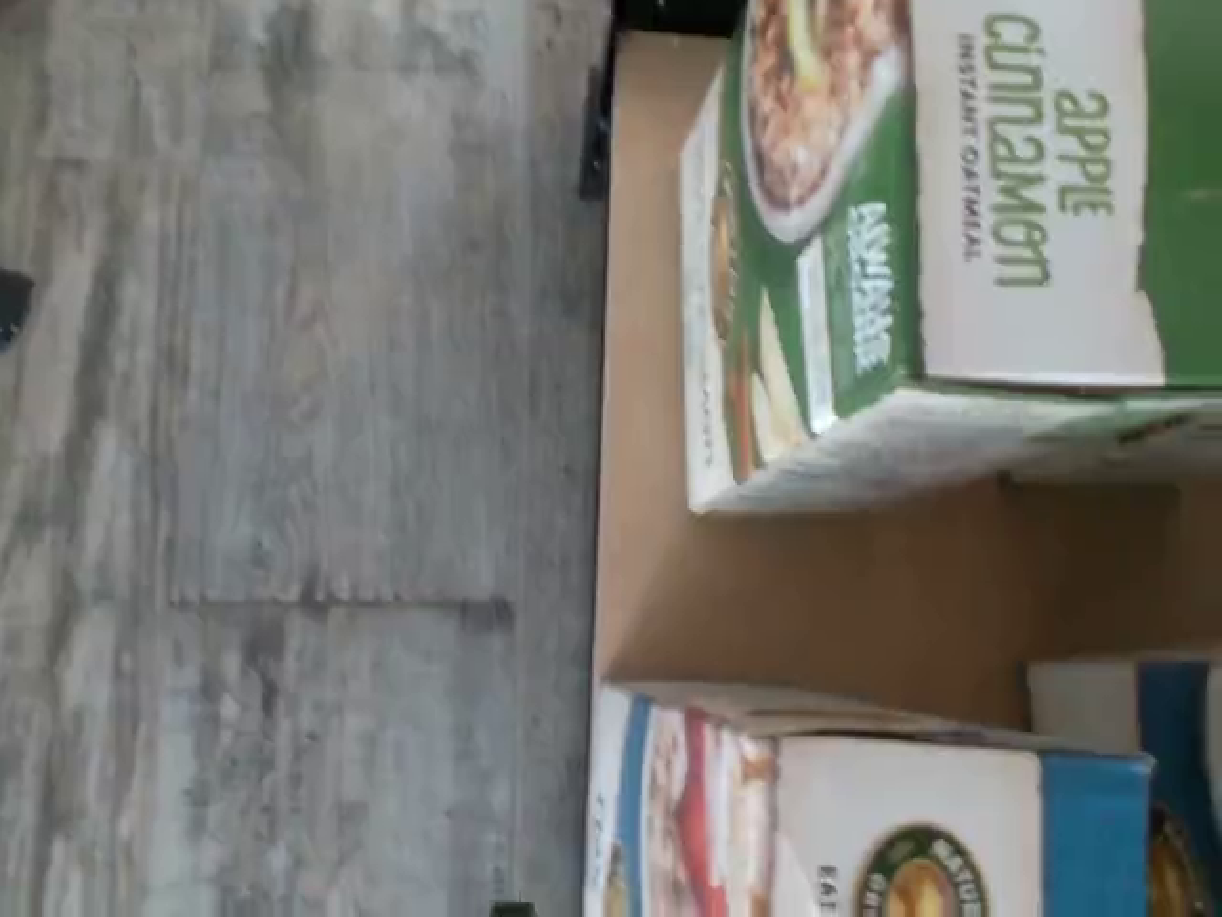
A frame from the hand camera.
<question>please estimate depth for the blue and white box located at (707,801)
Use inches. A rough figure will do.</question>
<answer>8 inches</answer>
